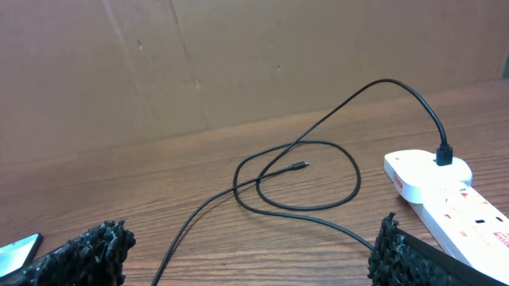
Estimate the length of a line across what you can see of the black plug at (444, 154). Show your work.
Actual size: about 2.2 cm
Endpoints: (444, 144), (444, 164)
Size in pixels = 164 - 144 = 20 px
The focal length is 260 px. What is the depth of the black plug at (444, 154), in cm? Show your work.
Depth = focal length * actual size / size in pixels = 260 * 2.2 / 20 = 28.6 cm
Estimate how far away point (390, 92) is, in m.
0.575
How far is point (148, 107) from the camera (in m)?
0.635
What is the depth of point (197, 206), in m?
0.393
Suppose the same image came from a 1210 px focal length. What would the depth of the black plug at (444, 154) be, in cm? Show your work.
Depth = focal length * actual size / size in pixels = 1210 * 2.2 / 20 = 133.1 cm
